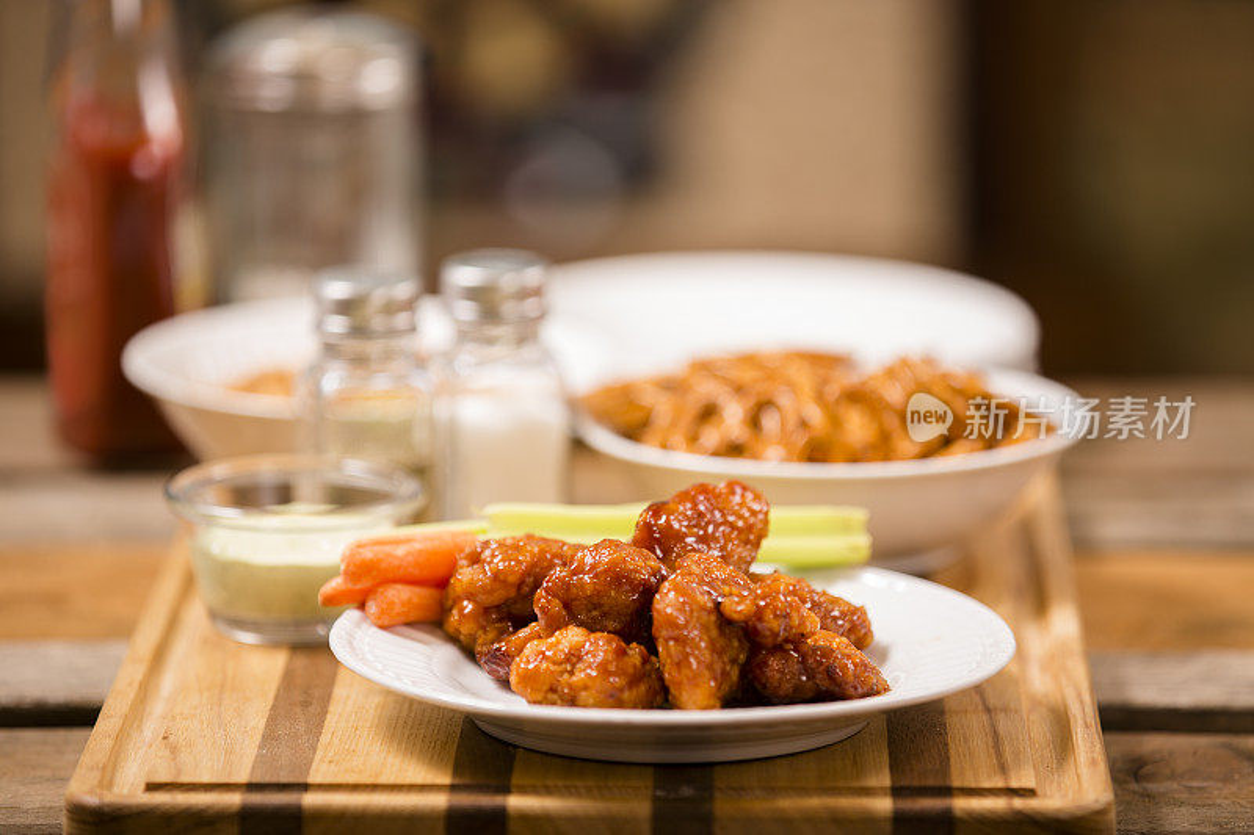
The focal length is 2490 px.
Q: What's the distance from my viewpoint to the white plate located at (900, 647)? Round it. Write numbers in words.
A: seventy centimetres
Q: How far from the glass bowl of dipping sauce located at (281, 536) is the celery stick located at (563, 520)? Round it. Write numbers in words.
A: nine centimetres
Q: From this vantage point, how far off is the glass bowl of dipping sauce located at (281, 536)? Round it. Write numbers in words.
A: seventy-five centimetres
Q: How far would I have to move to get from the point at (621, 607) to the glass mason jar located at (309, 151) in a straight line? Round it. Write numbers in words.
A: fifty centimetres
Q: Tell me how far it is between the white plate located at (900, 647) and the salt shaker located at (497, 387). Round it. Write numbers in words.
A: nineteen centimetres
